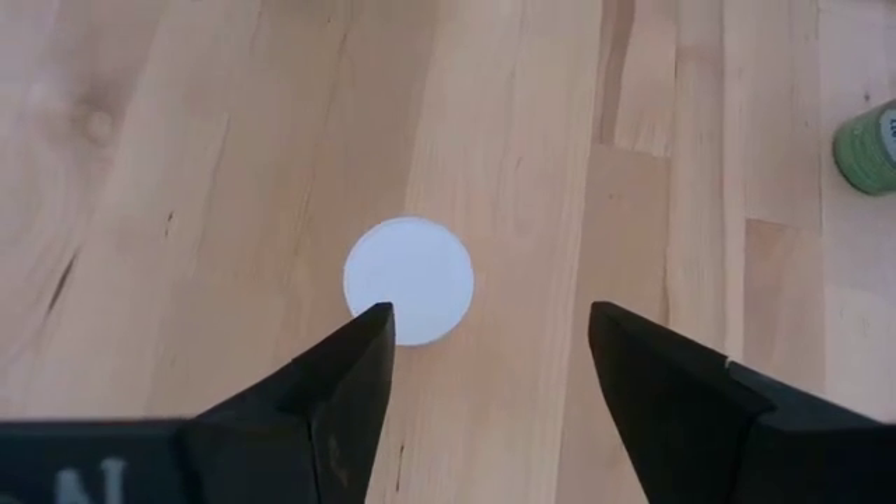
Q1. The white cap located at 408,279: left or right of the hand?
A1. left

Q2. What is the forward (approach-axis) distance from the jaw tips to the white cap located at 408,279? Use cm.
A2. 4.6

